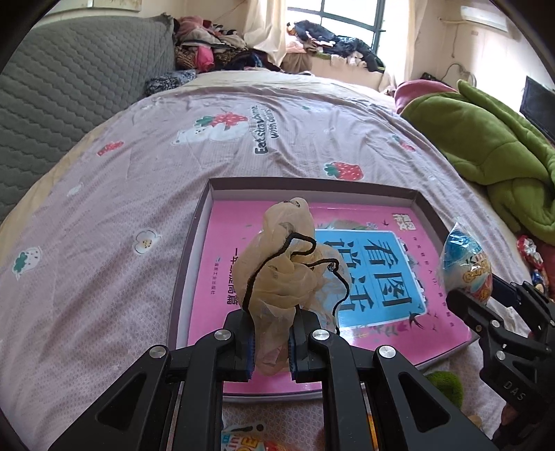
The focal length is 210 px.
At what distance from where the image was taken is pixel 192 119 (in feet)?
1.366

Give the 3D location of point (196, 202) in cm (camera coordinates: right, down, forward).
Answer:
(-9.4, -4.3, 24.6)

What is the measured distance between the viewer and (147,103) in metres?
0.537

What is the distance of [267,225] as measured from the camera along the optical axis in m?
0.099

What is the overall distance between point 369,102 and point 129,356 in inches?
38.99

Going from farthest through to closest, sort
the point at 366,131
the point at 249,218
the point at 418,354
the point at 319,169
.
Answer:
the point at 366,131, the point at 319,169, the point at 249,218, the point at 418,354

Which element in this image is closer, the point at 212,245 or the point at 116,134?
the point at 212,245

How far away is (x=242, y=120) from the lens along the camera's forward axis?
416mm

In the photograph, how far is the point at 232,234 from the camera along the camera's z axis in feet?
0.727

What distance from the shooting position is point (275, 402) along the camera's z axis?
0.395 feet

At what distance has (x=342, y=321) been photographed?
0.539 feet

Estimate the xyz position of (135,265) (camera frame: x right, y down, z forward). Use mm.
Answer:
(-139, 27, 180)

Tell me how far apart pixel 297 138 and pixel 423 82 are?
0.620 m

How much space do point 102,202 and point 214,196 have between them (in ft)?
0.587

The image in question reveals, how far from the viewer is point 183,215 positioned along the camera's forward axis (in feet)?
0.756

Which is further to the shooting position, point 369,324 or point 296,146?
point 296,146

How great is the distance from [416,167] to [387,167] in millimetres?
87
